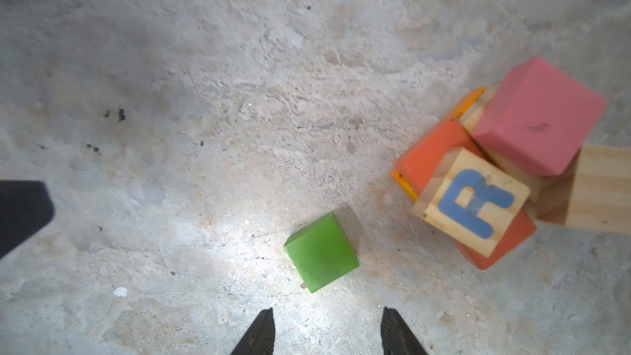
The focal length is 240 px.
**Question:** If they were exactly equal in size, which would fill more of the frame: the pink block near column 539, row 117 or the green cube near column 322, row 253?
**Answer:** the pink block

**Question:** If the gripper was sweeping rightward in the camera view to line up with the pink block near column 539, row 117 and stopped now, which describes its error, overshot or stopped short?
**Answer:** stopped short

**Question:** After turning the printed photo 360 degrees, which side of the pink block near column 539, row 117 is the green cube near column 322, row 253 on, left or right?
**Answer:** left

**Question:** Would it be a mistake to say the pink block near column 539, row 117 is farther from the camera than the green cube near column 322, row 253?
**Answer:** yes

